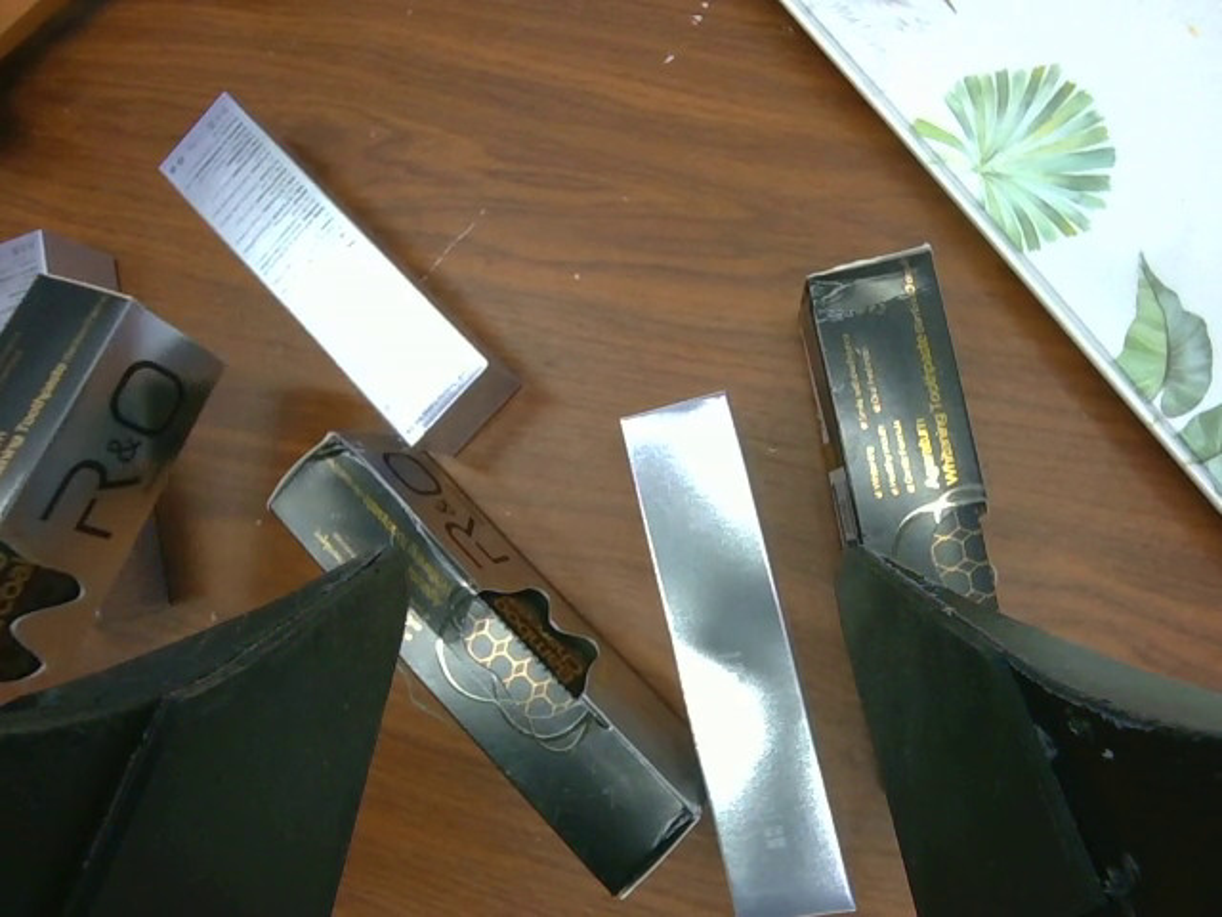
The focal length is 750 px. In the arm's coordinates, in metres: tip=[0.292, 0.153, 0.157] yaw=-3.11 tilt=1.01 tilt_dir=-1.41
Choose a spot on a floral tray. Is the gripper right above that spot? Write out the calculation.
Floral tray: pixel (1066, 119)
Going straight down, the gripper lands at: (686, 561)
Gap right in the image ≈ 0.136 m
Gap up in the image ≈ 0.158 m
Image right, in the arm's axes = (cos(yaw), sin(yaw)) = (cos(-3.11), sin(-3.11)) = (-1.000, -0.032)
Image up, in the arm's axes = (-sin(yaw), cos(yaw)) = (0.032, -1.000)
Move = gap right × image right + gap up × image up = 0.136 × (-1.000, -0.032) + 0.158 × (0.032, -1.000) = (-0.131, -0.162) m
Target = tip + move = (0.292, 0.153) + (-0.131, -0.162) = (0.161, -0.009) m
Distance to move = √((-0.131)² + (-0.162)²) = 0.208 m
Lined up (within 0.02 m)? 0.208 ≥ 0.02, so no
